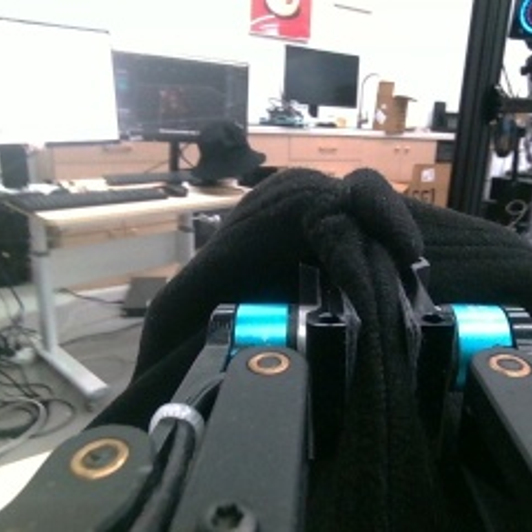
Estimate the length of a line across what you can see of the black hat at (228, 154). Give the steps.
Actual size ≈ 19.2 cm
Edge pixels: (228, 120), (228, 176)
Size in the image = 176 - 120 = 56 px
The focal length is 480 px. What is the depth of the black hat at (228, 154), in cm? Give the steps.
Distance = focal length · actual size / size in the image = 480 · 19.2 / 56 = 164.6 cm
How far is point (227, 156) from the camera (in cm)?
166.1
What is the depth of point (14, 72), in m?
1.389
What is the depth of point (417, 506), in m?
0.075
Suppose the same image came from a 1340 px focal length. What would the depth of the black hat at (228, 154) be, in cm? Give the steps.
Distance = focal length · actual size / size in the image = 1340 · 19.2 / 56 = 459.4 cm
